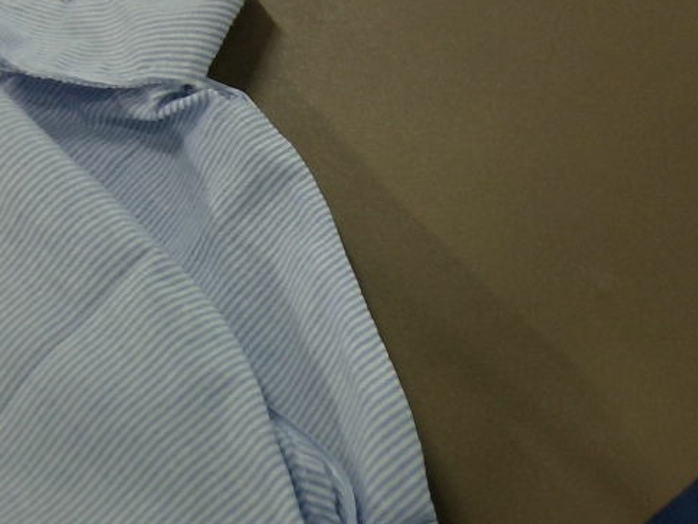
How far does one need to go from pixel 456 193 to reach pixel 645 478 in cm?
9.9

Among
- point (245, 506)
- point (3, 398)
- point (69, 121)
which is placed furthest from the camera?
point (69, 121)

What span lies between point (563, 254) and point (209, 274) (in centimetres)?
10.9

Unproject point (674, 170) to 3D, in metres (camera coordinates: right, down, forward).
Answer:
(0.099, -0.028, 0.208)

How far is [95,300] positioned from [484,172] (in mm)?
127

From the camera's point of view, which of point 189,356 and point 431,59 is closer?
point 189,356

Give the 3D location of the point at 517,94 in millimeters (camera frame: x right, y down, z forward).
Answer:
(55, -55, 223)

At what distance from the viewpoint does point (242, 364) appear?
18.0 cm

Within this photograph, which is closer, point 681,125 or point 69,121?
point 681,125

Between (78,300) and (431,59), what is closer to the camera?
(78,300)

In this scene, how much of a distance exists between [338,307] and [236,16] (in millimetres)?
125

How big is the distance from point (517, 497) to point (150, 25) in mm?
195

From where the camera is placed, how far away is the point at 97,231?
0.19m

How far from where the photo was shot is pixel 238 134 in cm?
21.7

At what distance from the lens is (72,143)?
0.771 feet

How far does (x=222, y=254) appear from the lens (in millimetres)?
209

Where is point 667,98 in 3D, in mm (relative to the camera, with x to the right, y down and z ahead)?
(99, -51, 215)

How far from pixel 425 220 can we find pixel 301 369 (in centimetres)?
6.4

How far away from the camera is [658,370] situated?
19.4cm

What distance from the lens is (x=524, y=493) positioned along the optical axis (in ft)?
0.62

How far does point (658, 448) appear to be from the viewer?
0.19 meters

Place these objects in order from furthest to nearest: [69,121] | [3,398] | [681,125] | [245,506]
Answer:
[69,121], [681,125], [3,398], [245,506]

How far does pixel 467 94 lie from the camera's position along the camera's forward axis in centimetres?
22.5
